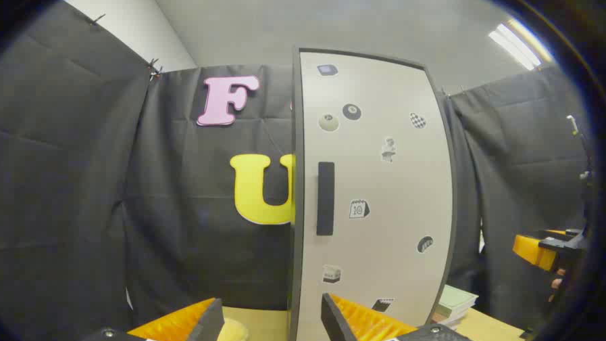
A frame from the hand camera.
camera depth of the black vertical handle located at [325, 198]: 14.7 in.
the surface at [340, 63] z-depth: 17.7 in.
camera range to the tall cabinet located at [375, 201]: 15.4 in.
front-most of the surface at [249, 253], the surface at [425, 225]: The surface at [425, 225].
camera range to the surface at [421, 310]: 14.3 in.
